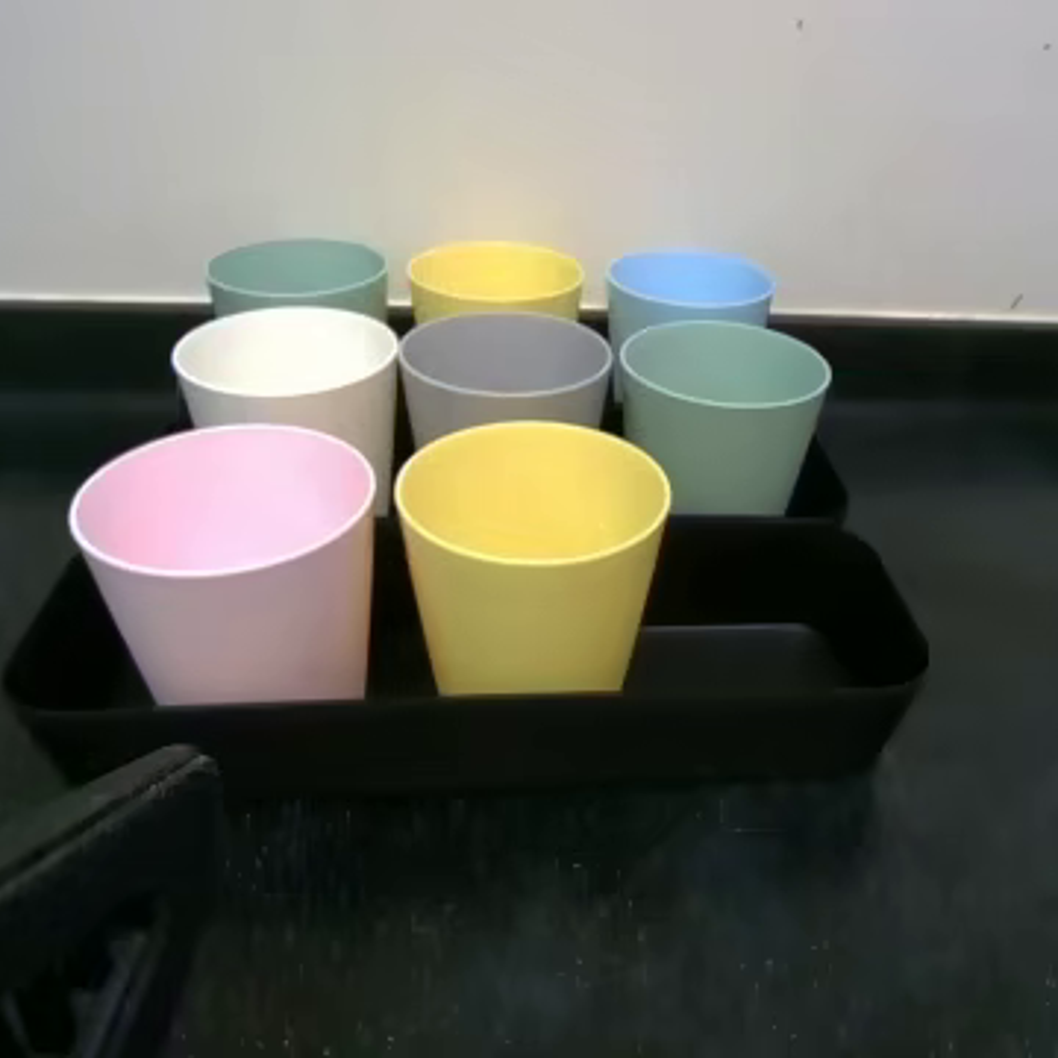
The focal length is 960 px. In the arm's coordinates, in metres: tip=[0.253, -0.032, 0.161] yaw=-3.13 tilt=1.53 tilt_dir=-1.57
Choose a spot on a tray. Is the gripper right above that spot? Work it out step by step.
Tray: at (592, 721)
Going straight down, the gripper lands: below the picture
Offset right in the picture ≈ -0.011 m
Offset up in the picture ≈ 0.137 m
Picture right, in the arm's axes = (cos(yaw), sin(yaw)) = (cos(-3.13), sin(-3.13)) = (-1.000, -0.012)
Picture up, in the arm's axes = (-sin(yaw), cos(yaw)) = (0.012, -1.000)
Move = offset right × picture right + offset up × picture up = -0.011 × (-1.000, -0.012) + 0.137 × (0.012, -1.000) = (0.013, -0.137) m
Target = tip + move = (0.253, -0.032) + (0.013, -0.137) = (0.266, -0.169) m
Length of the move = √(0.013² + (-0.137)²) = 0.138 m
Lined up (within 0.02 m)? 0.138 ≥ 0.02, so no
